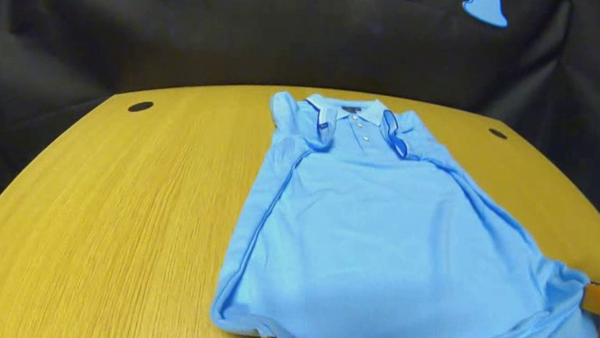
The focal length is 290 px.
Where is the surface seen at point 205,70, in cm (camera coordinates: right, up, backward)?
(-20.7, 26.3, -60.2)

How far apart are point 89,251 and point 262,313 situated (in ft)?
0.577

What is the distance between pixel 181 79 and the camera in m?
0.607

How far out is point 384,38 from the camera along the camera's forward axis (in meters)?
0.579

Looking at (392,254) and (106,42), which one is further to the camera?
(106,42)

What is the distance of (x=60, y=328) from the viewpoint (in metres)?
0.133

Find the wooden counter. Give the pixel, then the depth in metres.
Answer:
(93,259), 0.199 metres

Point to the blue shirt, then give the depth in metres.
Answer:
[385,251], 0.238 metres

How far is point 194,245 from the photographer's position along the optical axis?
22.9 centimetres

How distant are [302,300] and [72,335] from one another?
0.622 feet

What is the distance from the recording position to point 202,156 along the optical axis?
35.5 cm

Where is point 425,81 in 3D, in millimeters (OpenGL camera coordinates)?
(312, 266, -658)

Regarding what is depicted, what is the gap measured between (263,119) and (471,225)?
352 millimetres

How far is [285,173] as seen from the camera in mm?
316

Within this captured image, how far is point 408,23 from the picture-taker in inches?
21.80

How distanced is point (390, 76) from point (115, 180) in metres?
0.618

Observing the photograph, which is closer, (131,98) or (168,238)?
(168,238)

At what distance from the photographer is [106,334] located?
141 millimetres
